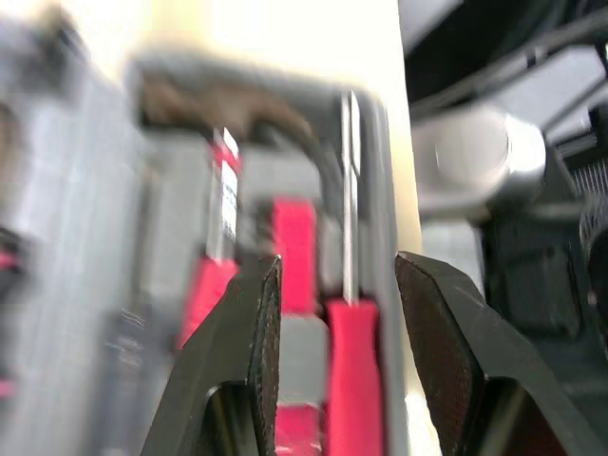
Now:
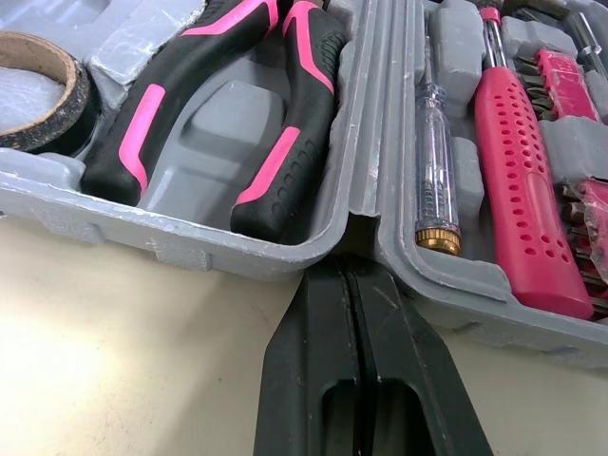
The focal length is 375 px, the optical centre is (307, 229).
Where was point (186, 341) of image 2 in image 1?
out of view
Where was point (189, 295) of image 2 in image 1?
out of view
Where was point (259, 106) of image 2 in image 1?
out of view
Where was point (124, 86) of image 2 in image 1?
out of view
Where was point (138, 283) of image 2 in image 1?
out of view
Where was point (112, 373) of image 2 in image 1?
out of view
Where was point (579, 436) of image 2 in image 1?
out of view
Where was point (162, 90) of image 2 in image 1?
out of view
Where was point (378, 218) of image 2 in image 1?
out of view
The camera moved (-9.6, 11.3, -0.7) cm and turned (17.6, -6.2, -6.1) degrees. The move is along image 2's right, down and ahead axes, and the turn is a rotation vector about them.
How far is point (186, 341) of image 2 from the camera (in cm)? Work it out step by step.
Same point in image 1: out of view, so can't triangulate
Depth by eye ≈ 8.5 cm
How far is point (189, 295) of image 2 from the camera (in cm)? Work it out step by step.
Same point in image 1: out of view, so can't triangulate
Depth by eye ≈ 9.0 cm
